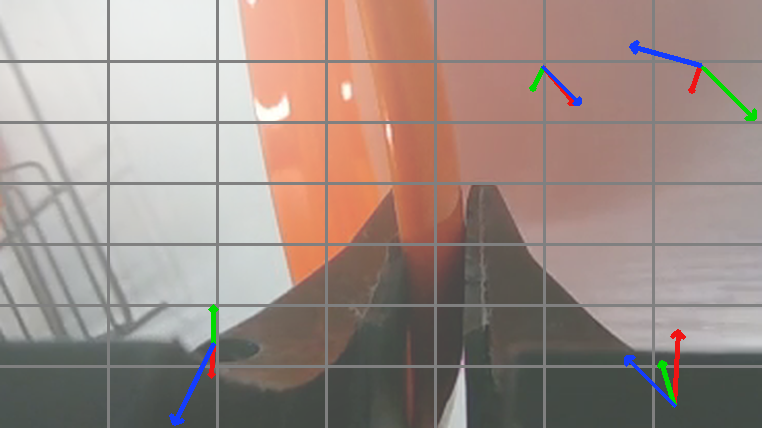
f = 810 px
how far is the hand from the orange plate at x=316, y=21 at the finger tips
3.8 inches
